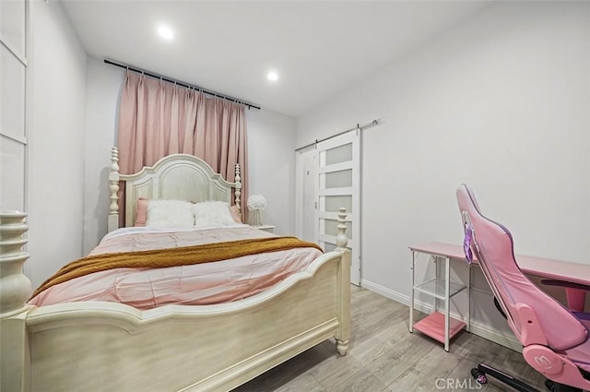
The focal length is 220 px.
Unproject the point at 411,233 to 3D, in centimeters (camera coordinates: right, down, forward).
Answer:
(123, 40, 227)

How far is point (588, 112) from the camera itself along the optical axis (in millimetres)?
1365

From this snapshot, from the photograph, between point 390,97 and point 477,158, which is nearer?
point 477,158

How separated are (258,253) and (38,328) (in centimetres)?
89

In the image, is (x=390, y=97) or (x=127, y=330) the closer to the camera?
(x=127, y=330)

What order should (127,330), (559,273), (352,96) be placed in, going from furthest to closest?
(352,96), (559,273), (127,330)

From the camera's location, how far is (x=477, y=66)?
1.83 m

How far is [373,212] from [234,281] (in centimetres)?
201

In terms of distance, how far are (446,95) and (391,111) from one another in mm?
562

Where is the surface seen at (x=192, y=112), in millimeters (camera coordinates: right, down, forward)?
(-1430, -1154, 2992)

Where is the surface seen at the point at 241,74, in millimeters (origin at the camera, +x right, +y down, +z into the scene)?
(-686, -1549, 2738)

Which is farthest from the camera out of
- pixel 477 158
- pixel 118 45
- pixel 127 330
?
pixel 118 45

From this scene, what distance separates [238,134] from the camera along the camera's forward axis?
340 centimetres

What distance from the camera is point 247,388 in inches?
49.8

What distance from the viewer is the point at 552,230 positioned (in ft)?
4.87

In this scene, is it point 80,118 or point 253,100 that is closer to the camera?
point 80,118

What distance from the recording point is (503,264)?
0.94 meters

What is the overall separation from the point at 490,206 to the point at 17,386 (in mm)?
2700

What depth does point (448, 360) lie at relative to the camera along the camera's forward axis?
4.91ft

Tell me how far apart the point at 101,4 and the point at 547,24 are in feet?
11.2

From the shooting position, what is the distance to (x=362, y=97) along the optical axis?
2.84m

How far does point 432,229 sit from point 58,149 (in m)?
3.41

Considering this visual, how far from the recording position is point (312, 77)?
282 cm
